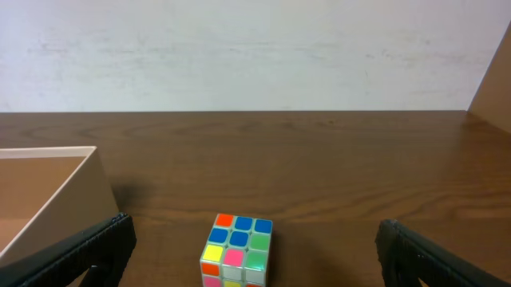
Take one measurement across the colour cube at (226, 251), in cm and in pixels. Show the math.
True size ≈ 5.5 cm
Edge pixels: (204, 249), (267, 256)
Apparent size = √((267 - 204)² + (256 - 249)²) = 63 px
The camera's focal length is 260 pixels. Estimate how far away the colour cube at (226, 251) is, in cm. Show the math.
Distance from the camera = focal length · true size / apparent size = 260 · 5.5 / 63 = 22.7 cm
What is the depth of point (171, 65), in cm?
55.3
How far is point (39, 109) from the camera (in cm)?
59.7
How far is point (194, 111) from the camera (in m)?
0.609
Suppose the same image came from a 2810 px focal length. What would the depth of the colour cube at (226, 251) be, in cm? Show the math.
Distance from the camera = focal length · true size / apparent size = 2810 · 5.5 / 63 = 245.3 cm
